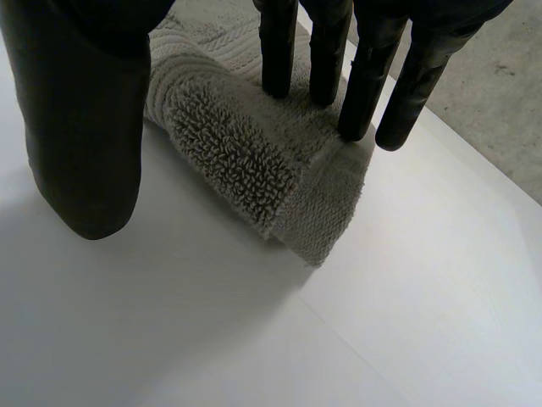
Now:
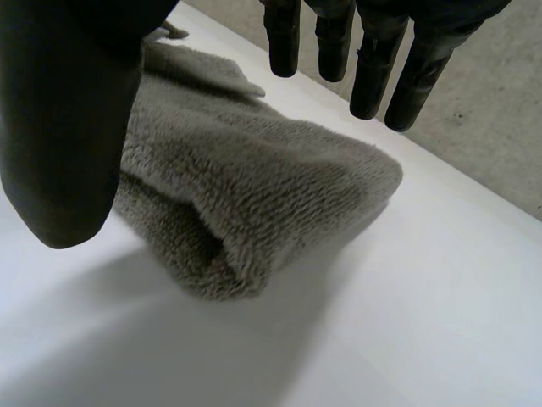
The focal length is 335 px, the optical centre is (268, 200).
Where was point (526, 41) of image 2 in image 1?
out of view
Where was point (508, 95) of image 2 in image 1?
out of view
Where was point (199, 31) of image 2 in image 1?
out of view
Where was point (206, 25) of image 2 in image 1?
out of view
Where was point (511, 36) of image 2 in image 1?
out of view
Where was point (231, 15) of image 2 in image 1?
out of view
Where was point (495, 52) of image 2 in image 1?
out of view
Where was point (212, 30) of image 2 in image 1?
out of view
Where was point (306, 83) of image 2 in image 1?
out of view
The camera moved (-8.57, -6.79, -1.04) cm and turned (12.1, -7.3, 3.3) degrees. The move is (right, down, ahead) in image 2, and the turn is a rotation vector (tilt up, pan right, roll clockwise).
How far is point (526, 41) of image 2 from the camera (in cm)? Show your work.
In image 1: out of view, so can't triangulate
Depth by eye ≈ 50.2 cm
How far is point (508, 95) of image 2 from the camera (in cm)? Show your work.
In image 1: out of view, so can't triangulate
Depth by eye ≈ 52.9 cm
